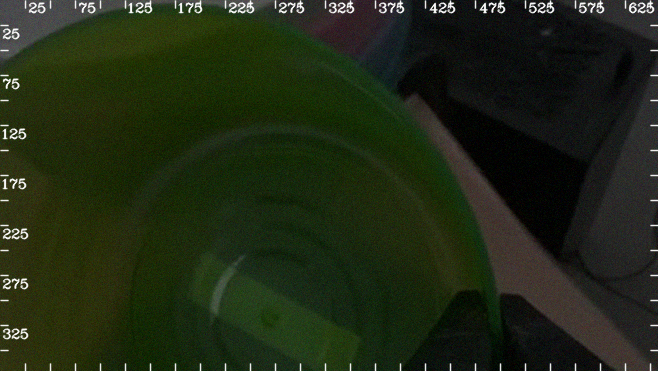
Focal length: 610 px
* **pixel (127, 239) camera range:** 0.165 m
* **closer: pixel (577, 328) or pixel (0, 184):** pixel (0, 184)
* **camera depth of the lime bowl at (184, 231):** 0.163 m
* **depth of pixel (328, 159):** 0.149 m
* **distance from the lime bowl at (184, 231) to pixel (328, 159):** 0.043 m
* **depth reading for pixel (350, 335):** 0.148 m
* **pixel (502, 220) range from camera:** 0.246 m
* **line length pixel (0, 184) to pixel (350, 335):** 0.086 m
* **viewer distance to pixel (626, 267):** 1.219 m
